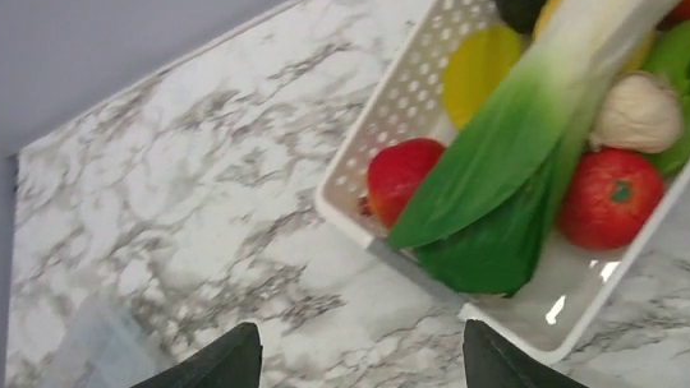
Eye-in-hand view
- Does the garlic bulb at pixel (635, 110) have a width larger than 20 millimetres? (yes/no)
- yes
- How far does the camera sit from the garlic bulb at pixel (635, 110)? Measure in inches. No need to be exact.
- 11 inches
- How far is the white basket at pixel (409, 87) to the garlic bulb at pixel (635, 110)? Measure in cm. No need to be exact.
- 16 centimetres
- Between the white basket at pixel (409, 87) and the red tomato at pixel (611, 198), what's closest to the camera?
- the red tomato
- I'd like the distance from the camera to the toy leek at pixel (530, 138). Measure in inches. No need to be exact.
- 11 inches
